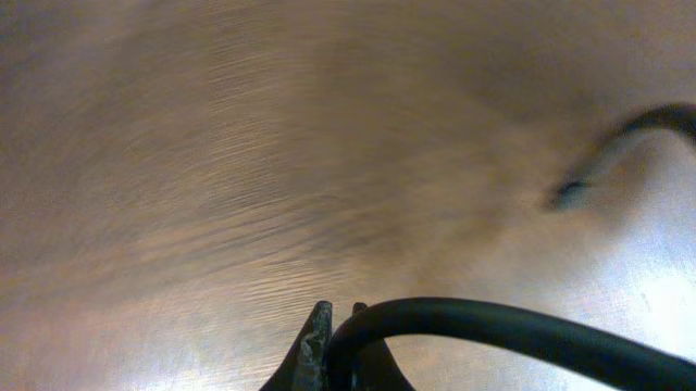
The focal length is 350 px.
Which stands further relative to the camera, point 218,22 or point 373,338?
point 218,22

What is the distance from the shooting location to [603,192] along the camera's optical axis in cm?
19.1

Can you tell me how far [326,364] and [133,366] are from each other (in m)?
0.201

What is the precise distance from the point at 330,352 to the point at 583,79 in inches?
7.99

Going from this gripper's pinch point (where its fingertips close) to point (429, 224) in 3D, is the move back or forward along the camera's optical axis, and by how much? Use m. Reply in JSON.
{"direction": "forward", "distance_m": 0.101}

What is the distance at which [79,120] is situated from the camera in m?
0.205

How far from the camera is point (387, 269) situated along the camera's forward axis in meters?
0.198

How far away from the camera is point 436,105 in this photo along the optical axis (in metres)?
0.195

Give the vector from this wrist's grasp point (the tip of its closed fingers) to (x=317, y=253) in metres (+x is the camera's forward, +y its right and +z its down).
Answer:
(0.104, -0.017, -0.001)

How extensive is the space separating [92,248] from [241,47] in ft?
0.480

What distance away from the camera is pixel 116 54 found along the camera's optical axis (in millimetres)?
203

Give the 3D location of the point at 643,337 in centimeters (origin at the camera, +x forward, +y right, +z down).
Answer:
(19.2, 16.2, 7.8)

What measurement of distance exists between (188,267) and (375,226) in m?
0.110

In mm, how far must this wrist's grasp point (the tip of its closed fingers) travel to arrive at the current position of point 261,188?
122

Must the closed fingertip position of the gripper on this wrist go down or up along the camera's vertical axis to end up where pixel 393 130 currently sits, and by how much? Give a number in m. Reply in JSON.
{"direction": "up", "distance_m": 0.070}

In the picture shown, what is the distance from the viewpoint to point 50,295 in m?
0.208

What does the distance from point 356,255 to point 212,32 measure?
15.1cm

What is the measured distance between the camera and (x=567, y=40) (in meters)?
0.190

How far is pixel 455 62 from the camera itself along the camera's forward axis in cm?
19.4

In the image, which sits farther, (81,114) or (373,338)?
(81,114)

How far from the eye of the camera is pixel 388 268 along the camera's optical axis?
0.198 m

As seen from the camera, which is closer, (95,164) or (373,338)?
(373,338)

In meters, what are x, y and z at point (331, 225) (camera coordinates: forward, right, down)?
(0.199, -0.010, 0.016)

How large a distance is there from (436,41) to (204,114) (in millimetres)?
136

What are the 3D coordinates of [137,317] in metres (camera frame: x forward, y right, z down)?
(0.205, -0.124, 0.071)
